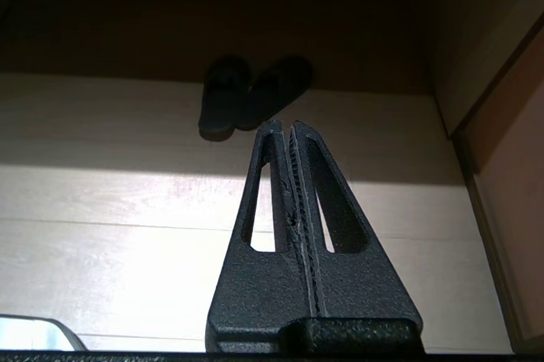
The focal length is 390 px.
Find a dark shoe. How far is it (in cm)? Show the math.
Location: (227, 80)
Edge pixels: (203, 92), (243, 104)
Apparent size = √((243 − 203)² + (104 − 92)²) = 42 px
Actual size ≈ 10.1 cm
Depth = focal length × actual size ÷ apparent size = 390 × 10.1 ÷ 42 = 93.8 cm
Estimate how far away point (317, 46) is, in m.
1.06
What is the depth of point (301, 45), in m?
1.06
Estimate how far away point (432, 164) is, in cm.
85.9
